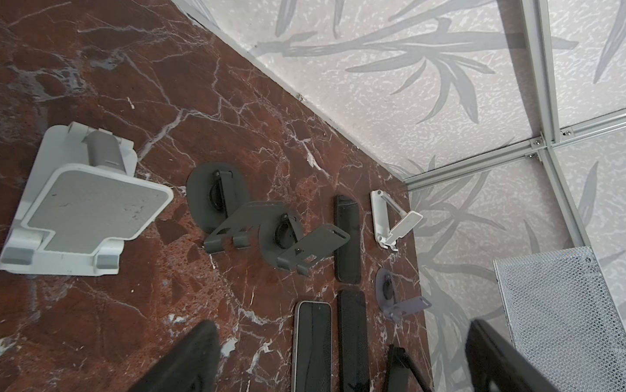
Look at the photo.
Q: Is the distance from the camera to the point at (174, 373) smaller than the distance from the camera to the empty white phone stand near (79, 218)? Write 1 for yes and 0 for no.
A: 1
